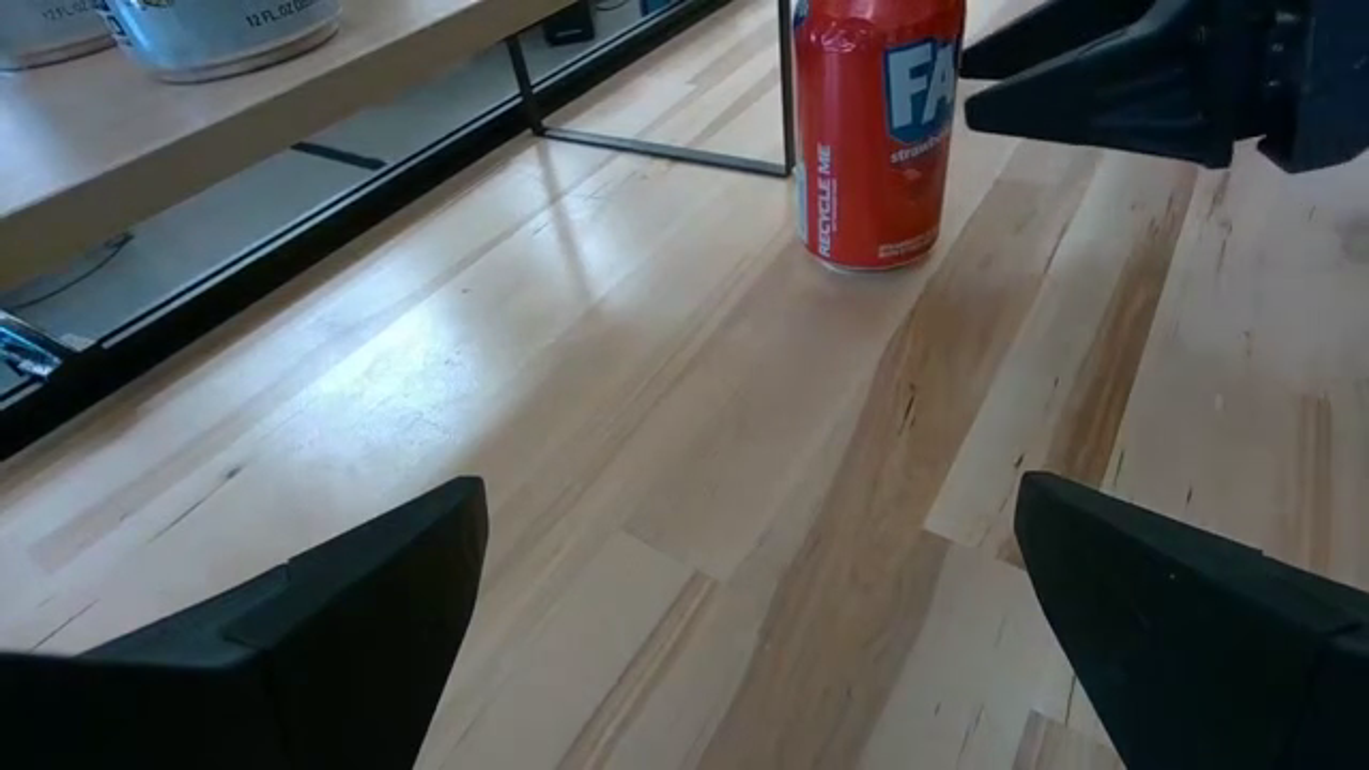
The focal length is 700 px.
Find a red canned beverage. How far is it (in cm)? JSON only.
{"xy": [878, 45], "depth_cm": 25.6}
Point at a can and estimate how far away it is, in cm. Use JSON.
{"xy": [197, 41], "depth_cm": 17.0}
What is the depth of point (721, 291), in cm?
32.9
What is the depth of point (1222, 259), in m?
0.30
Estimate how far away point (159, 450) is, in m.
0.30
